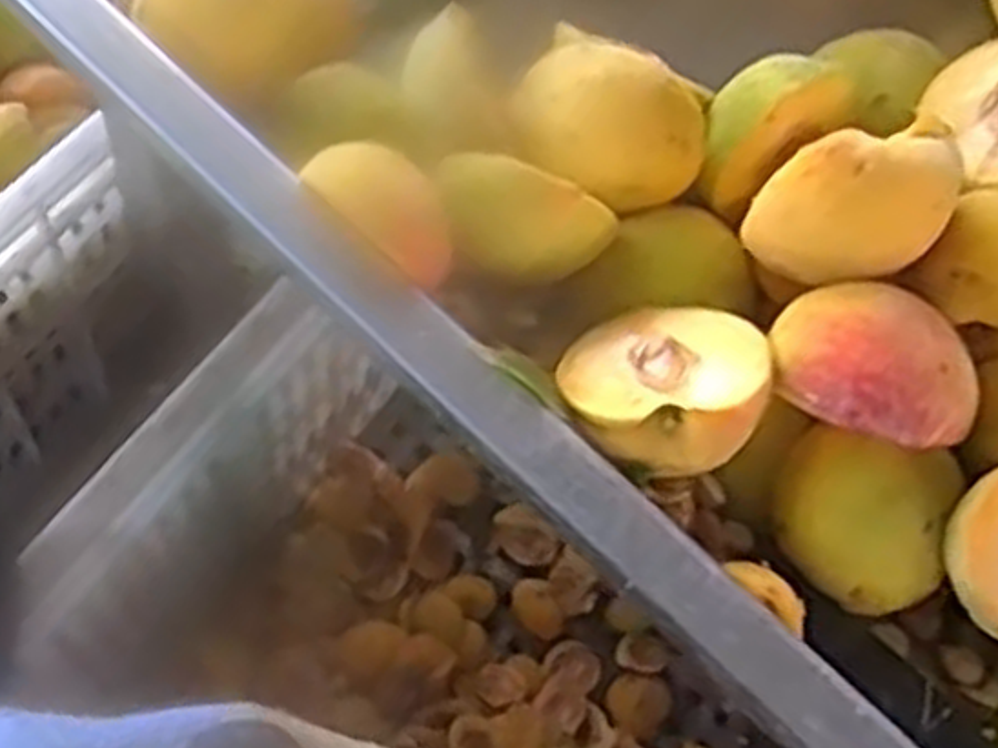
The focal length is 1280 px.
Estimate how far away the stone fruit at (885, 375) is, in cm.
36.6
